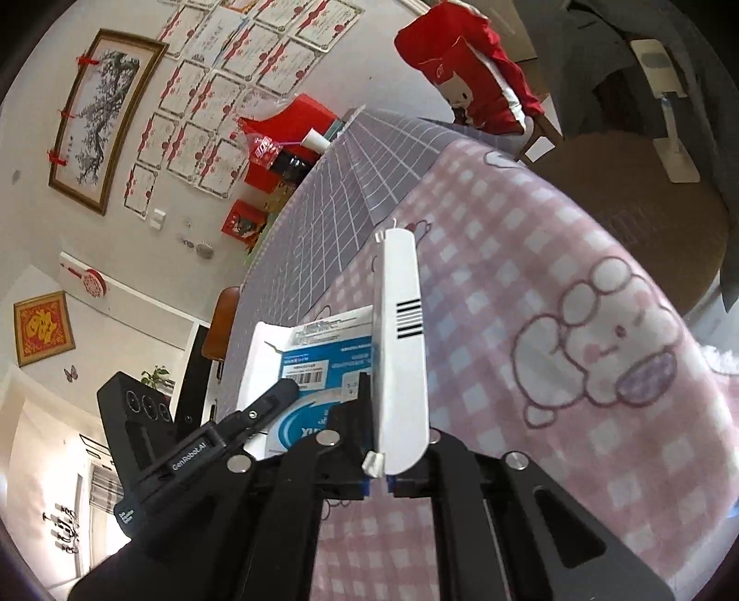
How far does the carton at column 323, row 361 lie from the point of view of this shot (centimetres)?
Close to 19.5 cm.

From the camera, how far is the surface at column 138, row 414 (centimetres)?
It's roughly 14.3 cm from the lens.

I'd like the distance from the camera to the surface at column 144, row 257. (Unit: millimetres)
Roughly 1224 mm.

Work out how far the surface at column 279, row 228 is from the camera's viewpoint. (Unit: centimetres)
86.6 cm or so.

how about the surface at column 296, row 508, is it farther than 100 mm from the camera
no

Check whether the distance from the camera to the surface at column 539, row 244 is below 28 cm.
yes

